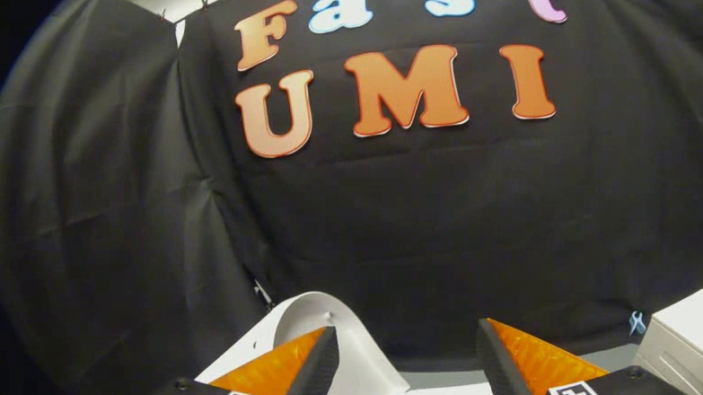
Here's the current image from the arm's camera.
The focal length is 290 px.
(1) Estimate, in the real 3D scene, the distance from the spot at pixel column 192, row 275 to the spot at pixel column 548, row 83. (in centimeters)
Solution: They're about 145.9 centimeters apart.
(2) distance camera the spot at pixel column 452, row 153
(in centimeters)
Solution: Looks like 89.9 centimeters.
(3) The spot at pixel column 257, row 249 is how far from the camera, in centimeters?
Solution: Looks like 113.2 centimeters.
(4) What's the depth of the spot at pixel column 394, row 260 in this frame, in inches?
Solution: Looks like 39.2 inches.
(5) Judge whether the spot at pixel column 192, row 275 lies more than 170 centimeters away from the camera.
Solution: No.
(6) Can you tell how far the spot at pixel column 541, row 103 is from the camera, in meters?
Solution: Its depth is about 0.820 meters.
